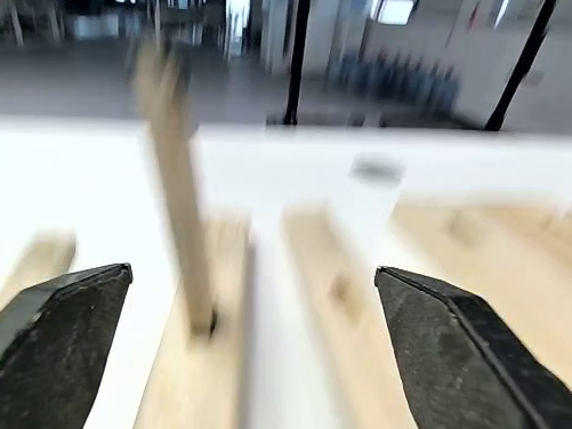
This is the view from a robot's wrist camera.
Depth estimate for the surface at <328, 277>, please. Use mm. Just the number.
207
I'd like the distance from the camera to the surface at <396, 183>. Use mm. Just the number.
391
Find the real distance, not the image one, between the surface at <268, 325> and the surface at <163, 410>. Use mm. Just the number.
78
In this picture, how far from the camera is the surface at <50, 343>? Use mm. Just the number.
58
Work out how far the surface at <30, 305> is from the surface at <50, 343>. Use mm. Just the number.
8
